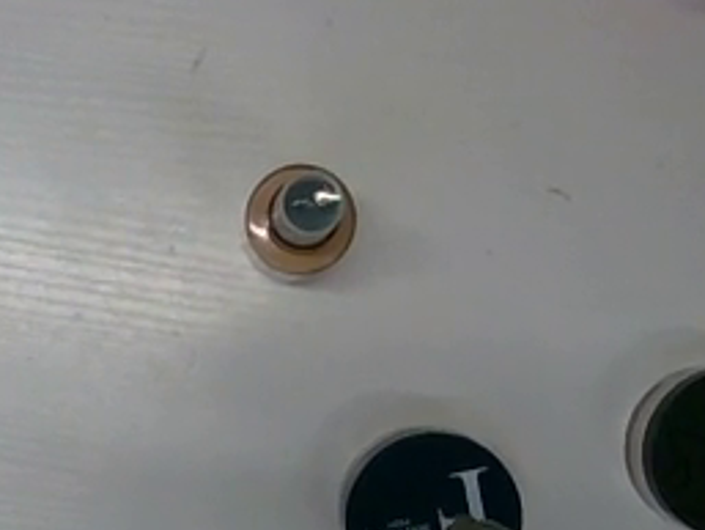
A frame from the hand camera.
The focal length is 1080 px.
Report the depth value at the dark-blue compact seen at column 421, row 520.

I'd estimate 38.1 cm.

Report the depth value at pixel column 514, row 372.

I'd estimate 41.4 cm.

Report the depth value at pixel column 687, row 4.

I'd estimate 42.9 cm.

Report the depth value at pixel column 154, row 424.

I'd estimate 39.8 cm.

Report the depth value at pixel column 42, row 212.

I'd estimate 39.9 cm.

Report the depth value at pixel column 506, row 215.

I'd estimate 41.7 cm.

